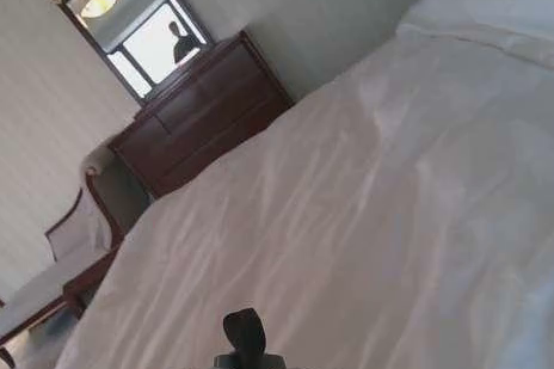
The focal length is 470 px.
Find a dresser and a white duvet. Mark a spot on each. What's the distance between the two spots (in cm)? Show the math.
Dresser: pixel (225, 97), depth ≈ 293.0 cm
White duvet: pixel (411, 228), depth ≈ 57.7 cm
Gap across the image ≈ 98.8 cm
Depth gap = 293.0 - 57.7 = 235.3 cm
Total distance = sqrt(gap across the image^2 + depth gap^2) = sqrt(98.8^2 + 235.3^2) = 255.2 cm
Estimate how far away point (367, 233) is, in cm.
62.9
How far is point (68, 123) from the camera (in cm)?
358.3
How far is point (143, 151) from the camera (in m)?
3.15
